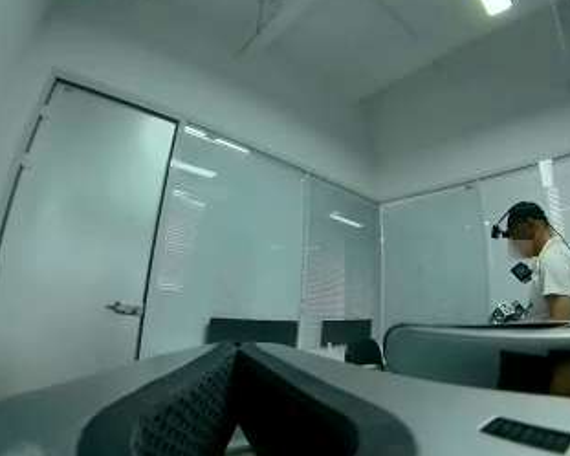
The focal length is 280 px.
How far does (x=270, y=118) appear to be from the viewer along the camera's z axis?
2.386m

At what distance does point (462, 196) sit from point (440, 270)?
0.763m

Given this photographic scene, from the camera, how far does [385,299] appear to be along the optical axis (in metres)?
3.091

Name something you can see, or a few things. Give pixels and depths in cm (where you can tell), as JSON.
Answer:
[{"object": "small lever handle", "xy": [127, 308], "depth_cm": 144.6}, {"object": "frosted glass door", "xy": [83, 242]}]

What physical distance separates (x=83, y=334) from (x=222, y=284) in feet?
3.130

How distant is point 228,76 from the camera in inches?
83.91

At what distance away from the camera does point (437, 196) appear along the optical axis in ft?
9.324

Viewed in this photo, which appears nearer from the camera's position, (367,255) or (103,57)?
(103,57)

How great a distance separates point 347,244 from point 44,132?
8.932 ft

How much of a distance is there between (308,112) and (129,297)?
239.8 centimetres

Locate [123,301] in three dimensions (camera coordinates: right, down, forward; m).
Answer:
(-0.942, 0.456, 1.445)

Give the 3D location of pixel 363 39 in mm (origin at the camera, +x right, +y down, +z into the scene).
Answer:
(893, -1946, 2545)

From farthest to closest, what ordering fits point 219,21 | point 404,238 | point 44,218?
point 404,238 > point 219,21 > point 44,218

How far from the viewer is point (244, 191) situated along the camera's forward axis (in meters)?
2.101

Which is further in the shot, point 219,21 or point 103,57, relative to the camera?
point 219,21

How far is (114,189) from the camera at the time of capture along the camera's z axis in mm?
1467

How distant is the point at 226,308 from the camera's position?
188.5 cm

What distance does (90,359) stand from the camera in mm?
1271
